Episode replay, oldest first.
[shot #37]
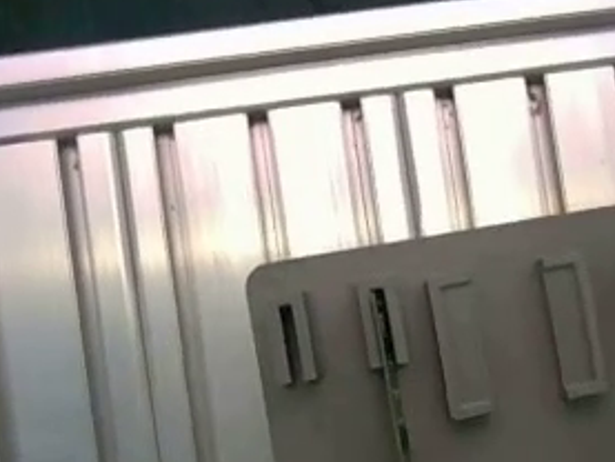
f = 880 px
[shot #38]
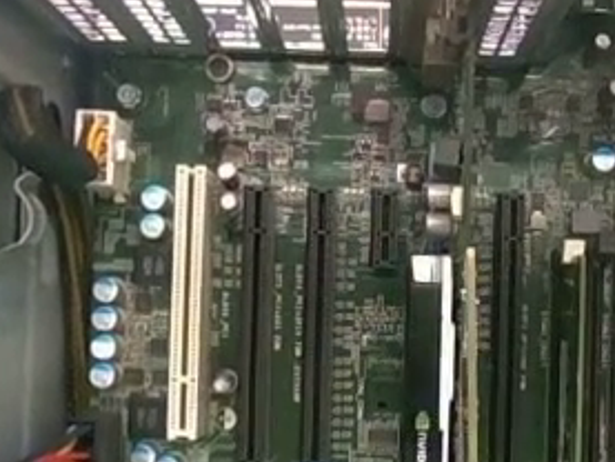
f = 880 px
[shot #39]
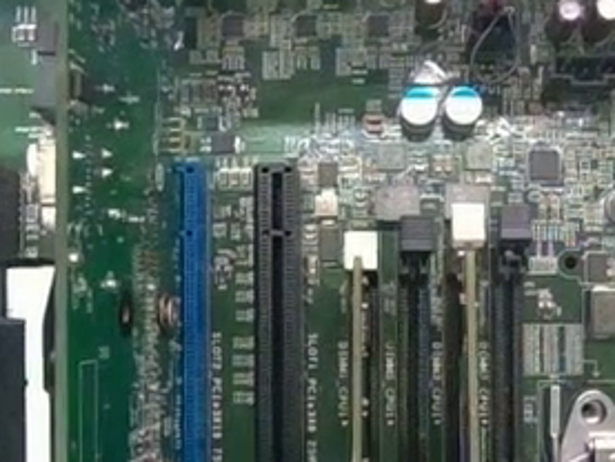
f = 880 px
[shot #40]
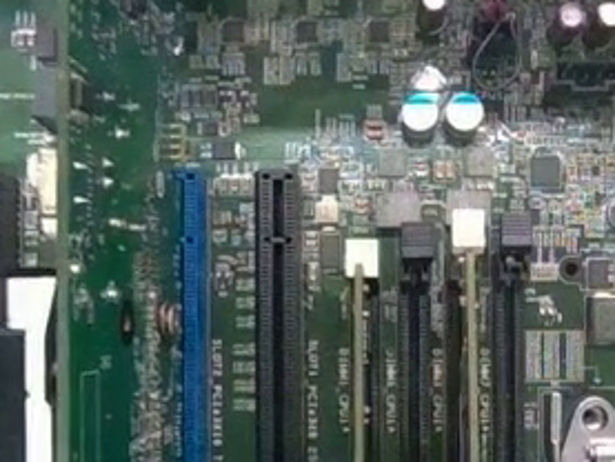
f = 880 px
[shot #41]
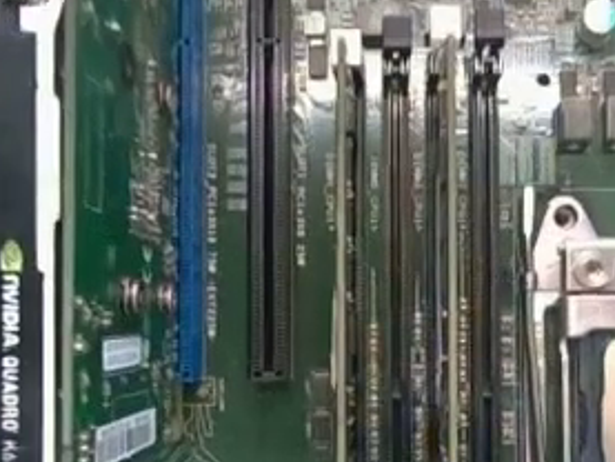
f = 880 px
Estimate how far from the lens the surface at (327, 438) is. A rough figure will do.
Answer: 20 centimetres
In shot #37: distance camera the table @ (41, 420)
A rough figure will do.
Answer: 37 centimetres
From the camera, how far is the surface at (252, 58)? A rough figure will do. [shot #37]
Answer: 39 centimetres
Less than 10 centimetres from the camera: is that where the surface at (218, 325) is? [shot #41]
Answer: no
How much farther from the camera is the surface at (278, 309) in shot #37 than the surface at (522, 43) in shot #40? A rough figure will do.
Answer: 15 centimetres
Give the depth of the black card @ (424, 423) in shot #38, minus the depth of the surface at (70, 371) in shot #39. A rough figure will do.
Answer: 9 centimetres
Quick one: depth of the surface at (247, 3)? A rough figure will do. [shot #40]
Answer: 20 centimetres
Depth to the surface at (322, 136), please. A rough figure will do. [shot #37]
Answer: 38 centimetres
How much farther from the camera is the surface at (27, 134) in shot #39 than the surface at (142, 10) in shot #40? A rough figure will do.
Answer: 4 centimetres
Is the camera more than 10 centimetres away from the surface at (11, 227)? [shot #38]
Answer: yes
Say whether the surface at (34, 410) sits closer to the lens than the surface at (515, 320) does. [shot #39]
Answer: yes
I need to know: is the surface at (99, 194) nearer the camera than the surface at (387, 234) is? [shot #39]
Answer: yes
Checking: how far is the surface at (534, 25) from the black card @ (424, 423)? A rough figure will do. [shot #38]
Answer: 12 centimetres
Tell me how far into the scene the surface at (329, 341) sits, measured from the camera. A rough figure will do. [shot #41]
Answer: 20 centimetres
